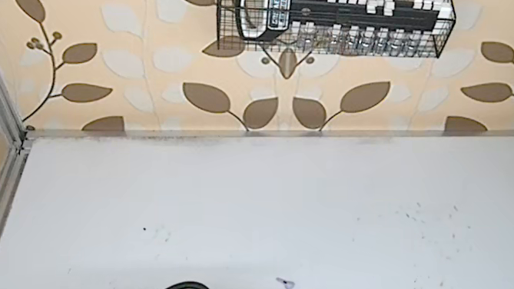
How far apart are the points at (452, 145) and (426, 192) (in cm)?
13.9
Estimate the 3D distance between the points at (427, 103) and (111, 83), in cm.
66.1
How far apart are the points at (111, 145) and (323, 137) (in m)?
0.46
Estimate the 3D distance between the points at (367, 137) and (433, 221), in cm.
24.2
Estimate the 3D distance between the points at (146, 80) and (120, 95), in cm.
7.1
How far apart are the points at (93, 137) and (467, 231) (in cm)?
79.0
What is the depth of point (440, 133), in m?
1.27
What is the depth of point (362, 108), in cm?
121.6
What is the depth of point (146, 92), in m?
1.18
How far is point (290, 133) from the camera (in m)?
1.26
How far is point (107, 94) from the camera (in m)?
1.19
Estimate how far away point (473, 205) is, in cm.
110.9
